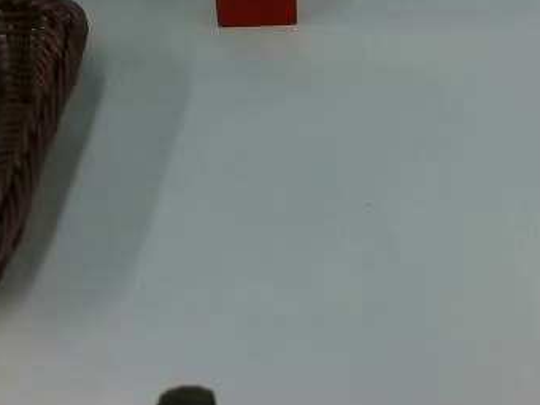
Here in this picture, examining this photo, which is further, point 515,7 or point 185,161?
point 515,7

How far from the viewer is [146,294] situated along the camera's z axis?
47.1 centimetres

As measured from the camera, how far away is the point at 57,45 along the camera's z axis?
1.618 ft

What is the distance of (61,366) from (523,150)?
26.3cm

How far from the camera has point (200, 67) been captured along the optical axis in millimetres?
570

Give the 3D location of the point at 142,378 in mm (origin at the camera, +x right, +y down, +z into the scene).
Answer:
(-58, 80, 442)

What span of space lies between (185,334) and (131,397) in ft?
0.129

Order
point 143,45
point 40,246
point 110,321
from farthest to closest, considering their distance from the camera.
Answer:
point 143,45 > point 40,246 > point 110,321

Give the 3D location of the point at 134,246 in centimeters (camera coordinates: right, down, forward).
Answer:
(-6.9, 2.3, 48.9)

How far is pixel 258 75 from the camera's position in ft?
1.850

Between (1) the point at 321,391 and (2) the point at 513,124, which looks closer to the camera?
(1) the point at 321,391

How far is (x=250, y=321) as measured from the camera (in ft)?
1.504

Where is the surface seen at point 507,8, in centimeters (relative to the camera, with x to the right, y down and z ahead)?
(14.4, -11.8, 59.0)

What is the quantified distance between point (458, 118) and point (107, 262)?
0.207m

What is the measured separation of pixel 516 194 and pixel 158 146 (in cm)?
19.3

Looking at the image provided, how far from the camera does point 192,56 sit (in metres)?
0.577

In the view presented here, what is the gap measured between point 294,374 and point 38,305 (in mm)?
130

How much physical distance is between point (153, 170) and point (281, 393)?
0.151m

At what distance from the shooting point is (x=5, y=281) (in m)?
0.480

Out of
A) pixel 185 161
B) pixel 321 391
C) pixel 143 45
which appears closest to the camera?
pixel 321 391

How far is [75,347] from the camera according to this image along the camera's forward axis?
1.490ft

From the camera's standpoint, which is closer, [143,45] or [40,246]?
[40,246]

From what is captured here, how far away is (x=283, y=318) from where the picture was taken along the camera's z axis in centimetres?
45.8
